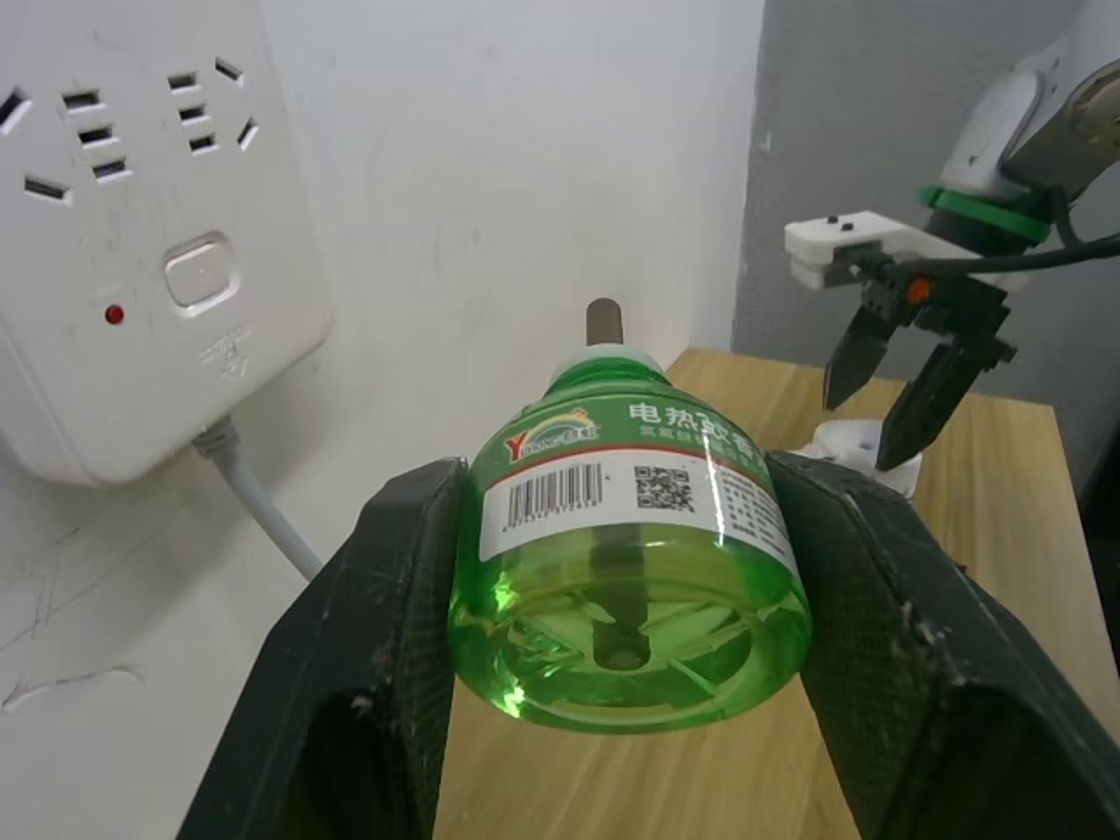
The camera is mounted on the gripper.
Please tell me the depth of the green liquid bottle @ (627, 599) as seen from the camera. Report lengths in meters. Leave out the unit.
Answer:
0.073
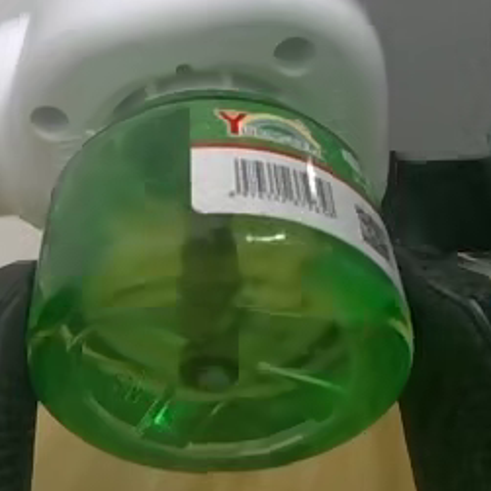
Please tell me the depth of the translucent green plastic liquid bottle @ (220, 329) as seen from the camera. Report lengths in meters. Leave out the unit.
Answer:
0.080
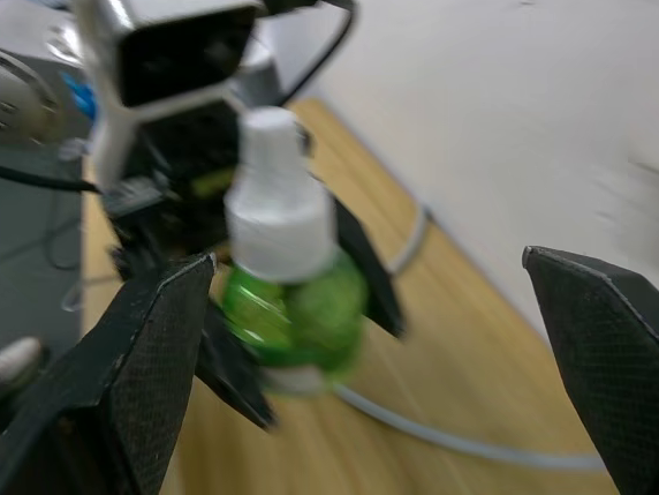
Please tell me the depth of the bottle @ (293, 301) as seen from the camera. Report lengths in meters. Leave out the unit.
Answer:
0.134
